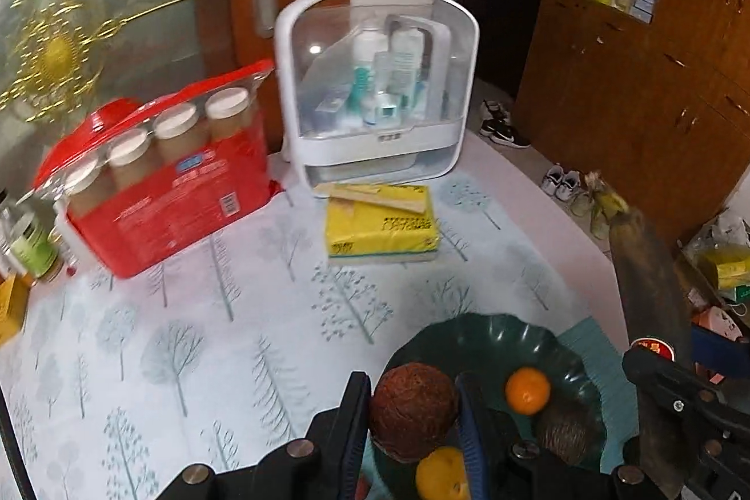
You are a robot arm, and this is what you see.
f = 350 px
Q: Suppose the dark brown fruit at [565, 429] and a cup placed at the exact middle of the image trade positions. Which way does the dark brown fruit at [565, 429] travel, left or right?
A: Left
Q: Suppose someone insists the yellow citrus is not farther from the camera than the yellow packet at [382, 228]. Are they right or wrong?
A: Right
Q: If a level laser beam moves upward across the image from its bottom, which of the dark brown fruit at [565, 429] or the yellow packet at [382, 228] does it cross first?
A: The dark brown fruit
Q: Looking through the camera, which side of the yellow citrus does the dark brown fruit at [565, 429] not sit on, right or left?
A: Left
